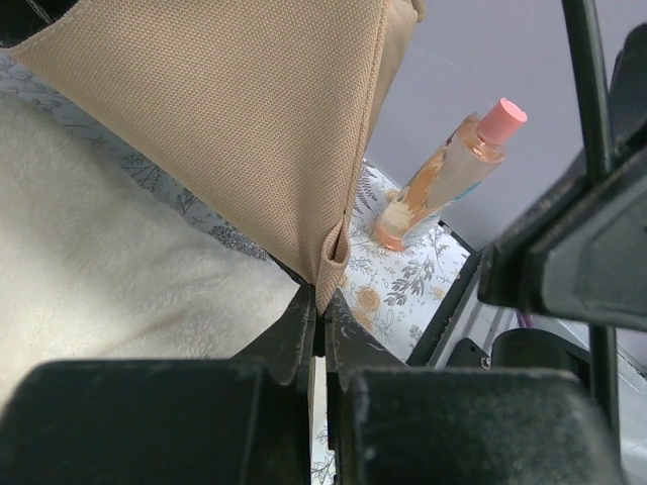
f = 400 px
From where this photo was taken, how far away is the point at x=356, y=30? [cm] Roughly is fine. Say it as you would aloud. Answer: eleven centimetres
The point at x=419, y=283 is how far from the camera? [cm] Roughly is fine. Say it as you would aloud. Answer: forty-eight centimetres
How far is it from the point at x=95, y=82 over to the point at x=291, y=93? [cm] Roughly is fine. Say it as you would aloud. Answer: six centimetres
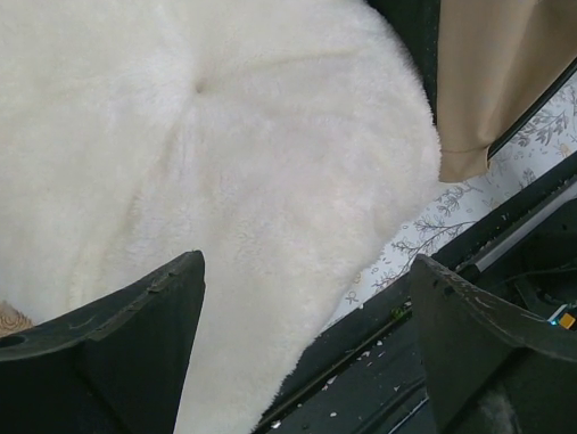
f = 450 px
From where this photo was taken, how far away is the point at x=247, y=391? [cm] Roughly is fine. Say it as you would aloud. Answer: twenty-two centimetres
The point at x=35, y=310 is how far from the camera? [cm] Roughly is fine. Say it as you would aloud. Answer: twenty-two centimetres
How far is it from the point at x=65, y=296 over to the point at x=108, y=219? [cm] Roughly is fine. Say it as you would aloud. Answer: four centimetres
